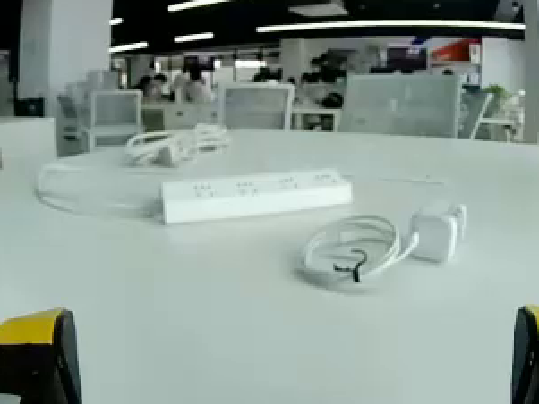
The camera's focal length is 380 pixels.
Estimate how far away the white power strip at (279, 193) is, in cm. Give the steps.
Real size ≈ 20.0 cm
Endpoints: (162, 203), (352, 187)
Size in the image = √((352 − 162)² + (203 − 187)²) = 191 px
Distance = focal length × real size ÷ size in the image = 380 × 20.0 ÷ 191 = 39.8 cm
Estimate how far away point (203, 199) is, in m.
0.346
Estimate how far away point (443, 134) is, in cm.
126.2
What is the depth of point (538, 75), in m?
2.191
